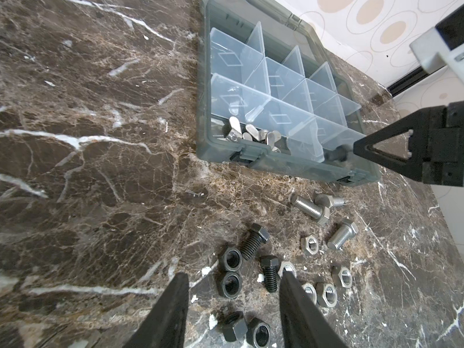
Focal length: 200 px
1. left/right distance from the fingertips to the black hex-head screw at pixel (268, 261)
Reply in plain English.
Lining my fingers up with the black hex-head screw at pixel (268, 261) takes a sideways move of 0.037 m to the right.
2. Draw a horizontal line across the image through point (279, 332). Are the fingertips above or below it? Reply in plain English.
The fingertips appear above point (279, 332) in the image.
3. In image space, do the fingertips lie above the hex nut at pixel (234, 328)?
Yes.
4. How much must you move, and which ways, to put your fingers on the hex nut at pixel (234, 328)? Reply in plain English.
Relative to the jaws and in their own frame, the hex nut at pixel (234, 328) is 0.001 m to the right, 0.092 m down and 0.027 m forward.
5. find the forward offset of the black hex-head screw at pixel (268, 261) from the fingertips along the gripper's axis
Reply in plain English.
Measured along the approach axis, the fingertips are short of the black hex-head screw at pixel (268, 261) by 0.079 m.
